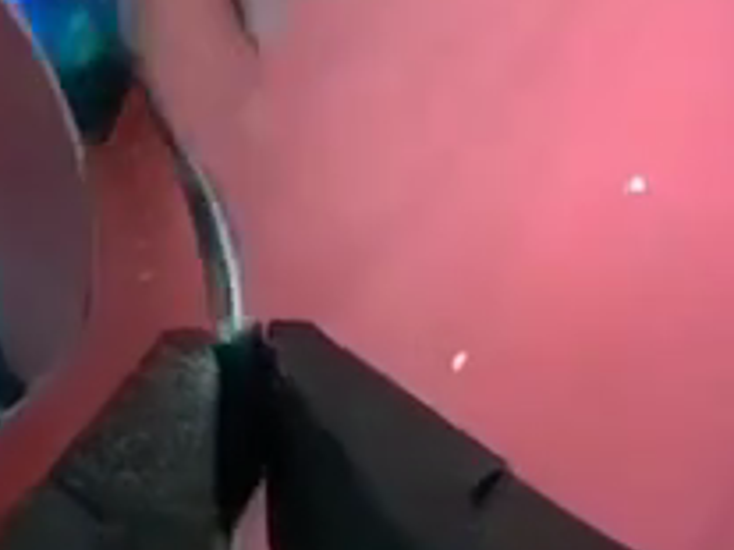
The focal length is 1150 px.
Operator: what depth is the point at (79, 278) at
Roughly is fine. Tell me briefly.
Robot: Looks like 10 centimeters.
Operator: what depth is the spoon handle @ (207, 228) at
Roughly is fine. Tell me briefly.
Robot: 12 centimeters or so.
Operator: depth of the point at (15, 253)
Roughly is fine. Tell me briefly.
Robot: Close to 9 centimeters.
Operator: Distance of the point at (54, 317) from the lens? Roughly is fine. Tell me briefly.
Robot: 10 centimeters or so.
